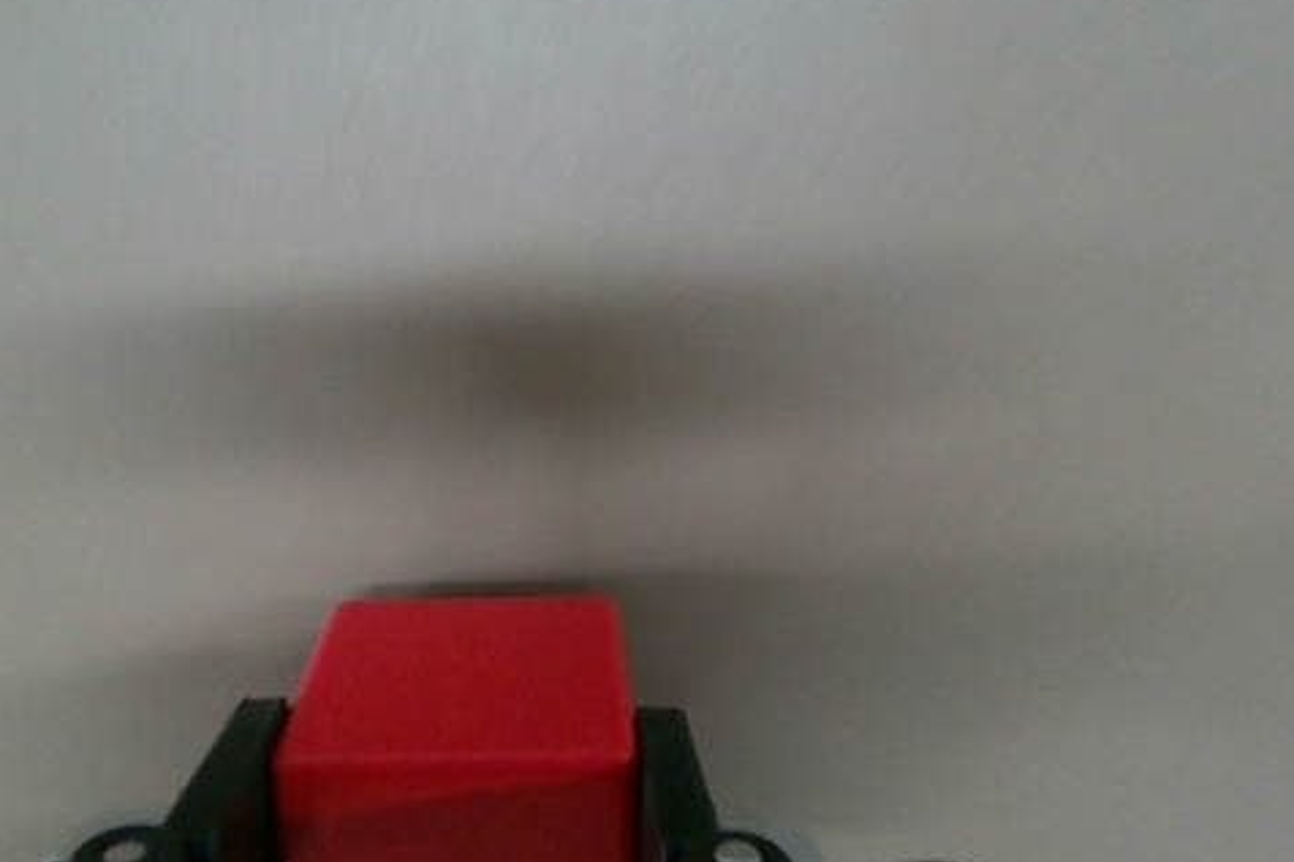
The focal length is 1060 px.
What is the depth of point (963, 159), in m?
0.173
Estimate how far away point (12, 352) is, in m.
0.181
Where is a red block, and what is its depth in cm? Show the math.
Position in the image: (460, 749)
Edges: (275, 799), (637, 799)
Apparent size = 637 - 275 = 362 px
Real size ≈ 4.6 cm
Depth = focal length × real size / apparent size = 1060 × 4.6 / 362 = 13.5 cm
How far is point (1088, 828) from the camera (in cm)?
19.9
